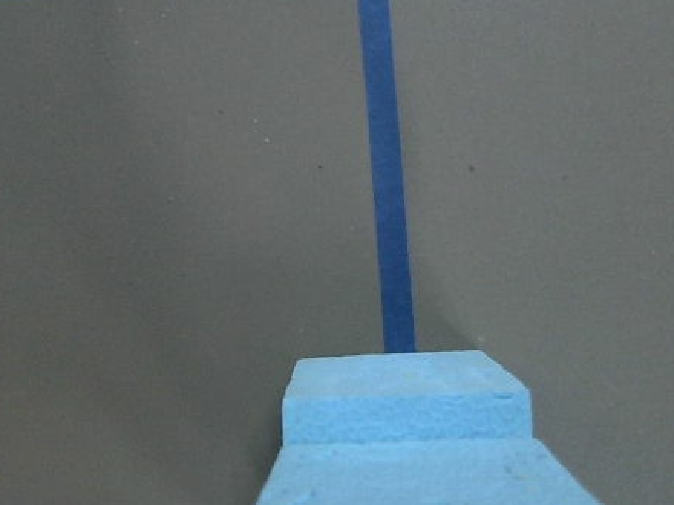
How far into the scene is pixel 130,123, counting from the camera? [cm] No need to be exact.
=> 23 centimetres
What's the camera depth reading for pixel 627,114? [cm] No need to be exact.
=> 22 centimetres
Is the camera more than 10 centimetres away from pixel 187,415? Answer yes or no.
=> yes
How far is pixel 323,150 from where the picture was taken? [cm] No need to be exact.
=> 23 centimetres
the depth at pixel 204,487? [cm] No need to be exact.
=> 23 centimetres
Report the point-to-point distance between pixel 323,150 and pixel 80,361. [cm] No need to be exact.
=> 10 centimetres
What's the camera's distance to pixel 270,182? [cm] No need to be exact.
=> 23 centimetres
Estimate the distance from the camera to pixel 80,361. [cm] No need to be exact.
=> 23 centimetres
